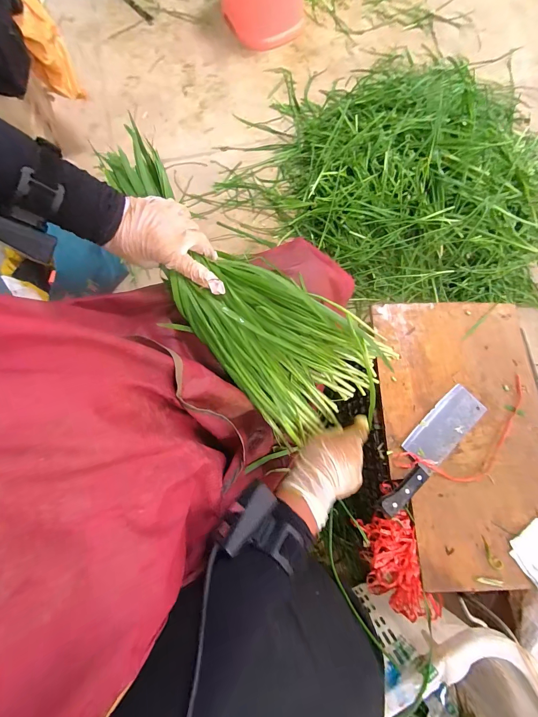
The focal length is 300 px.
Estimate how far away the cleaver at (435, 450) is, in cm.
54.0
